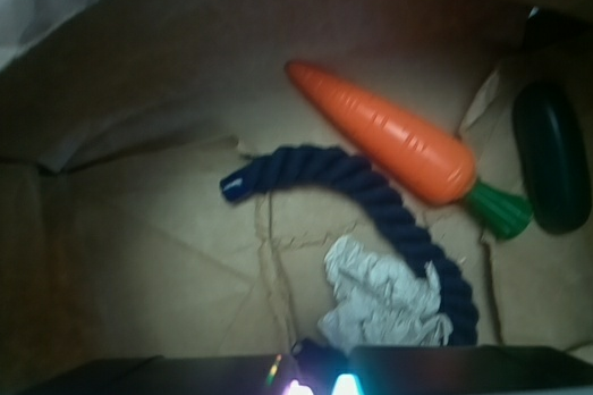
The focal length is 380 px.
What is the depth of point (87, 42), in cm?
11.5
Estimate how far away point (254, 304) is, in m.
0.186
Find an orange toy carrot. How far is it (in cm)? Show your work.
Pixel: (429, 161)
Opposite edges: (287, 67), (525, 226)
Apparent span = sqrt((525 - 287)^2 + (226 - 67)^2) = 286 px
Actual span: about 13.3 cm
Distance from the camera = focal length * actual span / apparent span = 380 * 13.3 / 286 = 17.7 cm
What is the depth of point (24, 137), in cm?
13.6
